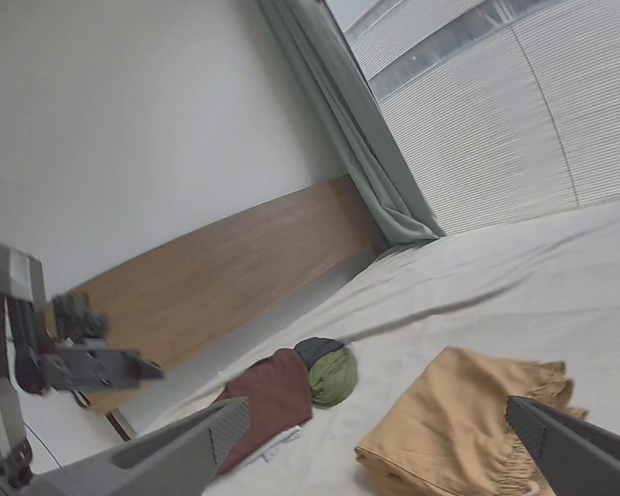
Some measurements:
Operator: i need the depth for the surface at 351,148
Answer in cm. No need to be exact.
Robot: Approximately 136 centimeters.
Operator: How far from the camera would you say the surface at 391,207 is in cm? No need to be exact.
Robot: Approximately 132 centimeters.
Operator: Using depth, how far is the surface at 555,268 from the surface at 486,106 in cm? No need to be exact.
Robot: Approximately 80 centimeters.
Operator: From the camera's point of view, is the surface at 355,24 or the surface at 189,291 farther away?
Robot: The surface at 355,24.
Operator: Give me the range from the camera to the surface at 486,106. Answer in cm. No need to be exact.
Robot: Approximately 92 centimeters.
